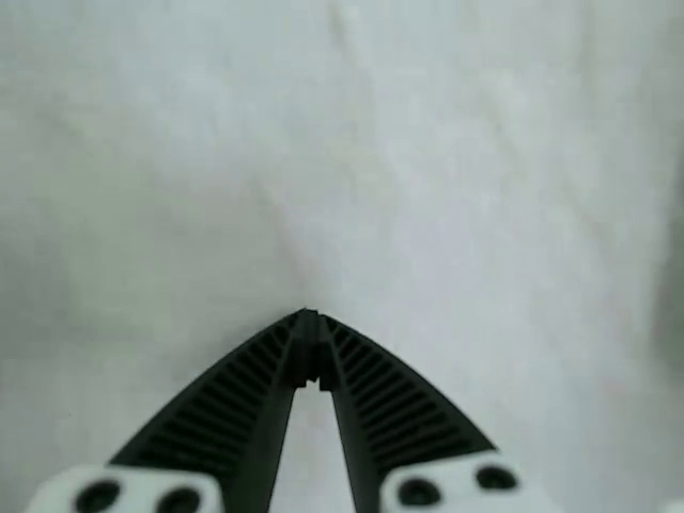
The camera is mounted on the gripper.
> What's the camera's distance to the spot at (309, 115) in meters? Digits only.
0.113
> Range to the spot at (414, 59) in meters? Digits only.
0.110
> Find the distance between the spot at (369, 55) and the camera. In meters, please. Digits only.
0.110
